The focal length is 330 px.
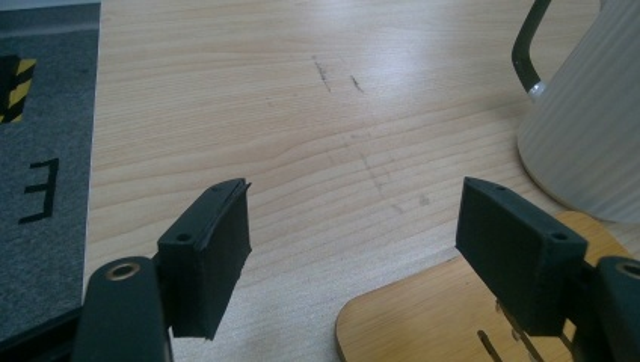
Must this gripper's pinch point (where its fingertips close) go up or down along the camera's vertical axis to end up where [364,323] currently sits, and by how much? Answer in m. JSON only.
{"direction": "down", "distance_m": 0.049}

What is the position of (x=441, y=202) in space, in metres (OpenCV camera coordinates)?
(0.066, 0.012, 0.177)

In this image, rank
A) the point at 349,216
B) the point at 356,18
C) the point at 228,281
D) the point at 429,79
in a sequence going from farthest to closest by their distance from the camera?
the point at 356,18 > the point at 429,79 > the point at 349,216 > the point at 228,281

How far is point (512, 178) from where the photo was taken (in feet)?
0.62

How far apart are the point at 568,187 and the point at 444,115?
0.08 m

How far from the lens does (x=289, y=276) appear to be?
14.9 cm

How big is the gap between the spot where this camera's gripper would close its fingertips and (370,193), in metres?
0.07

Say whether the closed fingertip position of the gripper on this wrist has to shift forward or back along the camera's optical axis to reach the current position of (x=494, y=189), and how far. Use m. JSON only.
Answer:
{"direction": "back", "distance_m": 0.022}

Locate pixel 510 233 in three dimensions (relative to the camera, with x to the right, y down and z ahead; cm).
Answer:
(4.6, 1.3, 7.8)

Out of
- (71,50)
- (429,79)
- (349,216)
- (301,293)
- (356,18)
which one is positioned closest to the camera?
(301,293)

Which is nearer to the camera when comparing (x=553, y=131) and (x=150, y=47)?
(x=553, y=131)

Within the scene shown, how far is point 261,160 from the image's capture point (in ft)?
0.61

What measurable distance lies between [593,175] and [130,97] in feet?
0.87

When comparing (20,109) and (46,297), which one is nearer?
(46,297)

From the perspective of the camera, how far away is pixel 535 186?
0.614 feet

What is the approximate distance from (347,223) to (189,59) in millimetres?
171

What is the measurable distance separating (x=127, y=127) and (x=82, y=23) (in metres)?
1.50

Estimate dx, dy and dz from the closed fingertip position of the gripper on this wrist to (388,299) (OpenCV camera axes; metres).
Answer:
(0.017, 0.042, 0.020)

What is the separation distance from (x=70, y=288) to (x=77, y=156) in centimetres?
39.9

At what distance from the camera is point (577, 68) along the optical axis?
15.4cm

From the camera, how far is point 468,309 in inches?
5.19

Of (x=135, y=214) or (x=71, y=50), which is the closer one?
(x=135, y=214)

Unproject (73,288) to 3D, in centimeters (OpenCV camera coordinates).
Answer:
(-54.5, 24.1, 71.6)

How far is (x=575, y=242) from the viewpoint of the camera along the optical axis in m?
0.07

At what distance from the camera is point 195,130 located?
0.20 meters

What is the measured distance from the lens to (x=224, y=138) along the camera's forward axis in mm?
195

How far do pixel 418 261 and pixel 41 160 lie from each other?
3.696ft
